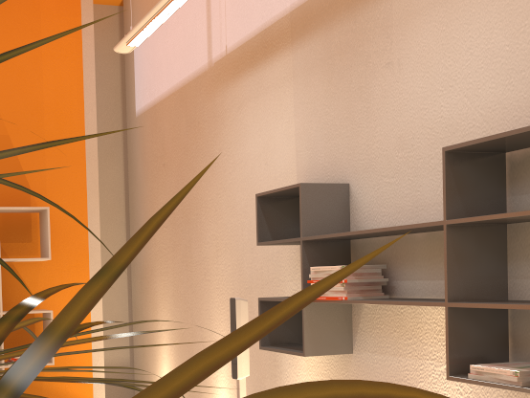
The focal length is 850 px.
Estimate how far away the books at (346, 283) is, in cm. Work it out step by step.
Edges: (307, 283), (387, 281)
Physical size ≈ 34.8 cm
Size in the image = sqrt((387 - 307)^2 + (283 - 281)^2) = 80 px
Distance from the camera = focal length * physical size / size in the image = 850 * 34.8 / 80 = 369.7 cm
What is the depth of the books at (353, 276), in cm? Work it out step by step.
Edges: (309, 276), (384, 275)
Physical size ≈ 32.5 cm
Size in the image = sqrt((384 - 309)^2 + (276 - 275)^2) = 75 px
Distance from the camera = focal length * physical size / size in the image = 850 * 32.5 / 75 = 368.3 cm
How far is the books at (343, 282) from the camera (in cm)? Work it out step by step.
Edges: (307, 281), (388, 281)
Physical size ≈ 35.1 cm
Size in the image = 388 - 307 = 81 px
Distance from the camera = focal length * physical size / size in the image = 850 * 35.1 / 81 = 368.3 cm
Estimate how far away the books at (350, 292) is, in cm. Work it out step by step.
Edges: (325, 292), (383, 292)
Physical size ≈ 24.9 cm
Size in the image = 383 - 325 = 58 px
Distance from the camera = focal length * physical size / size in the image = 850 * 24.9 / 58 = 364.9 cm
